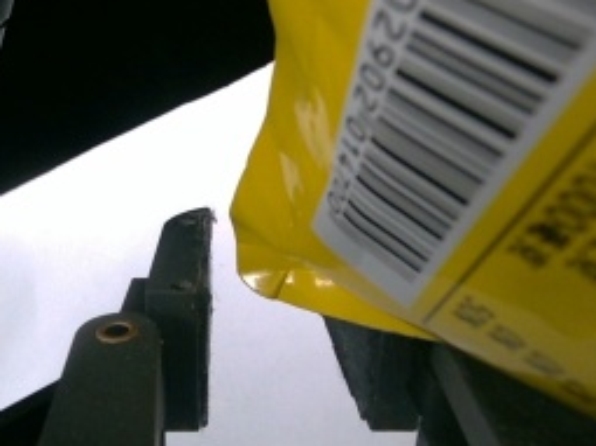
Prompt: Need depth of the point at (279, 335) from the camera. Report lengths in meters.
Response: 0.236 meters

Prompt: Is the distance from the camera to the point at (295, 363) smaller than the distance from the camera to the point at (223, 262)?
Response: yes

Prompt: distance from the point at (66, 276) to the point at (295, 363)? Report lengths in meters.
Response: 0.156 meters

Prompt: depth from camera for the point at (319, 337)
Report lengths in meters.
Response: 0.232 meters

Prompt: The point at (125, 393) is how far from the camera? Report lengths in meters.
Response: 0.061 meters

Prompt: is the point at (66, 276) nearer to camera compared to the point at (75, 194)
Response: yes

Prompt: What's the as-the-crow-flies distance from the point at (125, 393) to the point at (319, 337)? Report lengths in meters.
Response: 0.176 meters

